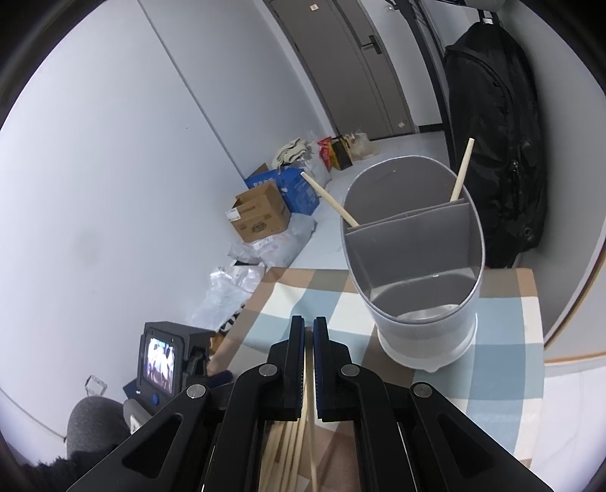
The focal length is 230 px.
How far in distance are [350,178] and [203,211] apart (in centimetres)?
104.3

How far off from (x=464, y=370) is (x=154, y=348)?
0.993 feet

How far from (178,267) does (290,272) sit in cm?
79.4

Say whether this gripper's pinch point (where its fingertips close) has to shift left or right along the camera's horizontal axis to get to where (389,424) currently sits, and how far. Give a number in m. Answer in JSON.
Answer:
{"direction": "right", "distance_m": 0.022}

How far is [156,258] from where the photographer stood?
2.861 ft

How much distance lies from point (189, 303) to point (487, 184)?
116.8 centimetres

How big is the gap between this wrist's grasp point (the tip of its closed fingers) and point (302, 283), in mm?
254

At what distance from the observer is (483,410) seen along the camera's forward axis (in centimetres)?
14.0

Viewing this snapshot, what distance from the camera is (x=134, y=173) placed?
75.1cm

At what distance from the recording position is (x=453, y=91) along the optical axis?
0.907 feet

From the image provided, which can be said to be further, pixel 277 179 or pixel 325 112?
pixel 325 112

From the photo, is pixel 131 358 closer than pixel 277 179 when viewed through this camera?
Yes

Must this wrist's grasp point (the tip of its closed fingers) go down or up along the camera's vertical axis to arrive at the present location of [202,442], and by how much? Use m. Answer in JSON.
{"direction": "down", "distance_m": 0.019}

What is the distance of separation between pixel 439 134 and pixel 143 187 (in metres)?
2.264

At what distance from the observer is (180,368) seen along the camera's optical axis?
0.148m

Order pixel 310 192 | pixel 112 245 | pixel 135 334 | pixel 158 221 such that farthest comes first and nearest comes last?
pixel 310 192
pixel 158 221
pixel 135 334
pixel 112 245

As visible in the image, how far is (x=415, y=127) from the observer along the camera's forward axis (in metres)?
1.848

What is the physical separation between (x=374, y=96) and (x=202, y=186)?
1.847 m

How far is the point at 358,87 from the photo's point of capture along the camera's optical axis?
176.4 centimetres

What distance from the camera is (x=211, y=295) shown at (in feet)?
3.070

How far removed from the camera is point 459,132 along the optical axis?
0.333 m

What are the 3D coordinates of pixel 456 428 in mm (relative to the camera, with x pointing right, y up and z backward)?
(44, -50, -46)

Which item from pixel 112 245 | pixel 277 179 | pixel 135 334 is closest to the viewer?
pixel 112 245

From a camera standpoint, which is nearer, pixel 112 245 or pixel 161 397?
pixel 161 397

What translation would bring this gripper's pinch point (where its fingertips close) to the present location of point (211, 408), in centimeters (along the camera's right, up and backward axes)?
(-3.4, -1.2, 6.7)

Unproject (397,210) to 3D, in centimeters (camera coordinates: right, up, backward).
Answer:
(8.0, 4.7, -19.6)

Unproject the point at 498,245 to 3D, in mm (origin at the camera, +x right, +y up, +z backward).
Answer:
(343, 31, -322)
